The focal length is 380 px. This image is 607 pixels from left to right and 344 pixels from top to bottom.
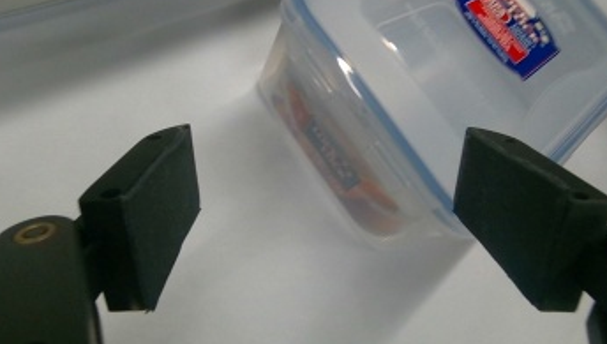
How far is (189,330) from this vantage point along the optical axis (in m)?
0.147

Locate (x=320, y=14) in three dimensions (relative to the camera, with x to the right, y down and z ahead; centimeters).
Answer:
(0.6, -5.9, 14.1)

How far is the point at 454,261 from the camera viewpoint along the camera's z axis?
8.00 inches

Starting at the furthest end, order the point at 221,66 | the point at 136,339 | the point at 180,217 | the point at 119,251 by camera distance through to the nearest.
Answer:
the point at 221,66 > the point at 136,339 > the point at 180,217 > the point at 119,251

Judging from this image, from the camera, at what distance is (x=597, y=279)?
2.90 inches

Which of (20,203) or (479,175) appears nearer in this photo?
(479,175)

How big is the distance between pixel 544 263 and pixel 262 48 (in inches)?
6.91

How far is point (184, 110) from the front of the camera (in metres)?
0.181

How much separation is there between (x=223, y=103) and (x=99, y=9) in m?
0.076

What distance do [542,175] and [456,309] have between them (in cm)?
13.5

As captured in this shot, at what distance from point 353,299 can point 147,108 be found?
0.129 m

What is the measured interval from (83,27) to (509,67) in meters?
0.196

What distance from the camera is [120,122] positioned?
168 millimetres

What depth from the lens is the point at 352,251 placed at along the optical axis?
185 millimetres

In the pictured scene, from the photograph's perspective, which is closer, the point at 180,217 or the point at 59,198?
the point at 180,217

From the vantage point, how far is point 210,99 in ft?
0.619

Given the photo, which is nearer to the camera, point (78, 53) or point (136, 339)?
point (136, 339)

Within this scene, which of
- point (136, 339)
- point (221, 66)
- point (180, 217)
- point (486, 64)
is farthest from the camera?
point (221, 66)

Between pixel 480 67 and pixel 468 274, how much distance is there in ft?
0.355

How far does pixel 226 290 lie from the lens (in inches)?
6.20

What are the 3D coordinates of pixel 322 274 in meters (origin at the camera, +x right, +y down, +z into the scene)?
(0.008, 0.046, 0.175)

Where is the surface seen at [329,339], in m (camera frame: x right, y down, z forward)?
(0.011, 0.071, 0.165)

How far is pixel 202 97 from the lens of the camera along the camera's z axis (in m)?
0.187
